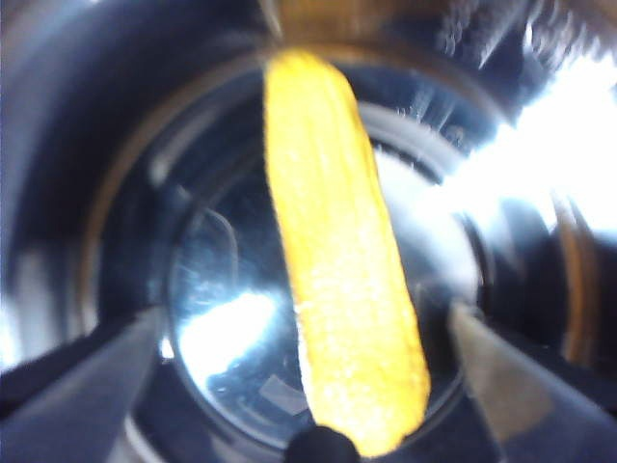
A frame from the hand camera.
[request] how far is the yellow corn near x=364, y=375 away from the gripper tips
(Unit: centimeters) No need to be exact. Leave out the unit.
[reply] 2
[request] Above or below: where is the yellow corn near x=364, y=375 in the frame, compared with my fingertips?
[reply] below
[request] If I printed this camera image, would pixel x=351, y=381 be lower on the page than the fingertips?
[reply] yes
